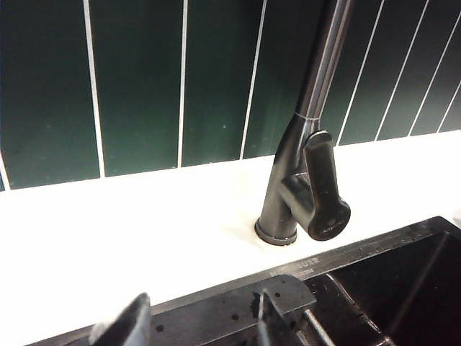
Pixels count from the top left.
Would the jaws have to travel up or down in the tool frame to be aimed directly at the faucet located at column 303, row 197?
down

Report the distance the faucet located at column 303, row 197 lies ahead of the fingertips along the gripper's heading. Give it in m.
0.183

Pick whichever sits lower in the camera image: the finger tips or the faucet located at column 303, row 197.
The finger tips.

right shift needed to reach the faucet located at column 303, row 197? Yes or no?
Yes.

